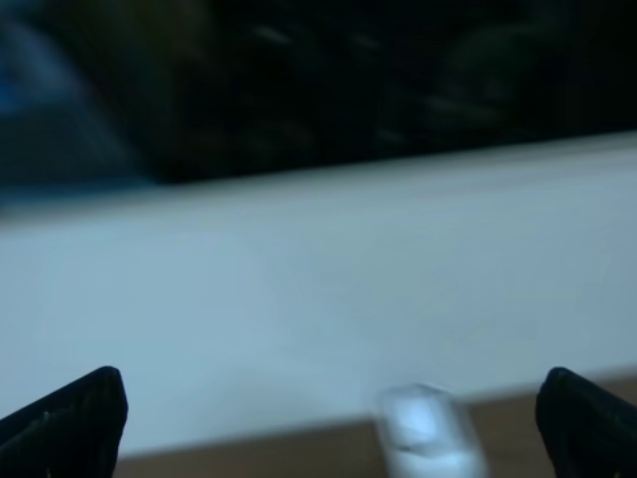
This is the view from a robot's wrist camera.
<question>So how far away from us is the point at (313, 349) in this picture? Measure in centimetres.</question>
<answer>60.1</answer>
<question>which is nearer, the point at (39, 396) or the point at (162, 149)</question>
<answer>point at (162, 149)</answer>
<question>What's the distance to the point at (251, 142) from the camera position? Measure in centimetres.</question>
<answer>52.5</answer>
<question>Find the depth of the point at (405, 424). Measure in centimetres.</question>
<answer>57.1</answer>
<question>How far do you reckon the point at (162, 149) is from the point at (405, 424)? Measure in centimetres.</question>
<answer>46.9</answer>
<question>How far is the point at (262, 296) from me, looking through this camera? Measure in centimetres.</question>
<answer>56.7</answer>
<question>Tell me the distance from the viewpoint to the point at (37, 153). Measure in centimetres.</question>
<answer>51.0</answer>
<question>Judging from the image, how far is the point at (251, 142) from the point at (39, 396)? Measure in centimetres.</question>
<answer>47.1</answer>
